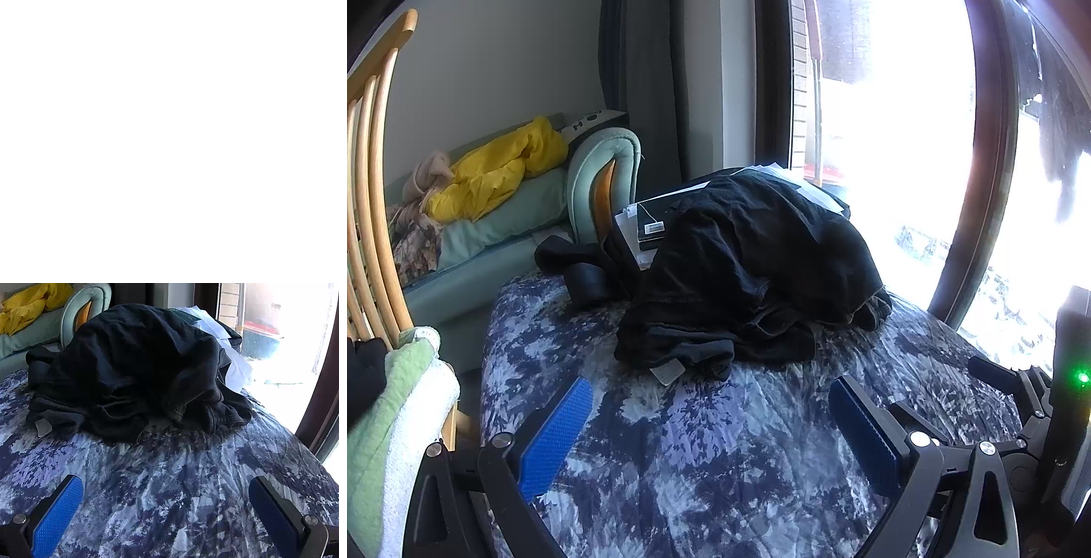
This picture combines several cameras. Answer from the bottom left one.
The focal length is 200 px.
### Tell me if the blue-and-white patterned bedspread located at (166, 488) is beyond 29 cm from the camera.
no

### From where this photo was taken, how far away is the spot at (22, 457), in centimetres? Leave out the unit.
21.5

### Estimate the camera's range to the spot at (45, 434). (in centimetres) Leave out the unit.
25.1

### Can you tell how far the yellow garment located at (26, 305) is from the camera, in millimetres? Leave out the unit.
564

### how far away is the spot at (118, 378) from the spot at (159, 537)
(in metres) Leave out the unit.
0.213

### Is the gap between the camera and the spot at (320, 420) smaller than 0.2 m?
no

